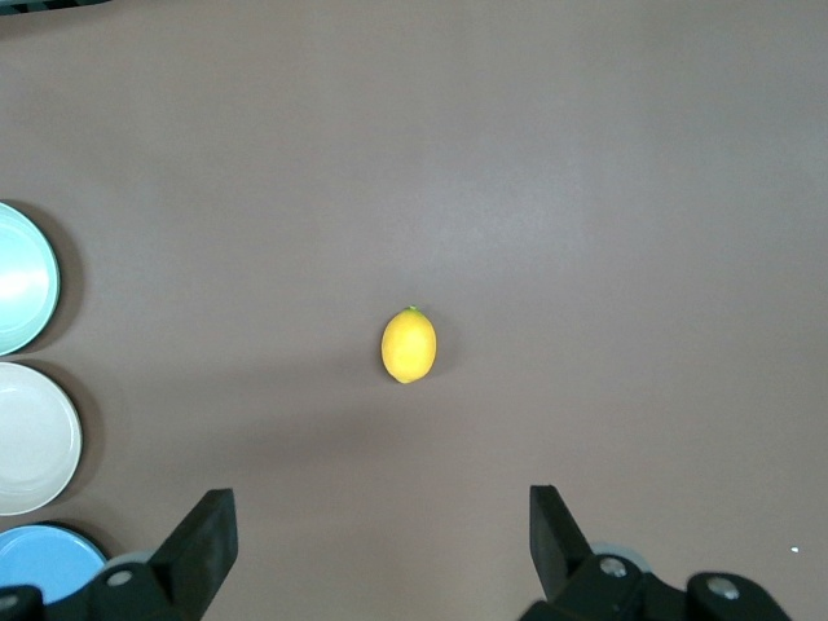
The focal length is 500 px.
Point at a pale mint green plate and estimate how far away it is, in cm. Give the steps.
Position in the image: (30, 278)
Endpoints: (29, 221), (29, 342)
Apparent size = 342 - 221 = 121 px
Actual size ≈ 15.0 cm
Distance = focal length · actual size / apparent size = 500 · 15.0 / 121 = 62.0 cm
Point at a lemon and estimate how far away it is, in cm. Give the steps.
Position in the image: (409, 337)
Endpoints: (387, 368), (431, 323)
Apparent size = √((431 - 387)² + (368 - 323)²) = 63 px
Actual size ≈ 7.5 cm
Distance = focal length · actual size / apparent size = 500 · 7.5 / 63 = 59.5 cm
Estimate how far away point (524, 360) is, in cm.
63.2
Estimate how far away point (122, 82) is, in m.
0.617
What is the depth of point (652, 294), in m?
0.625
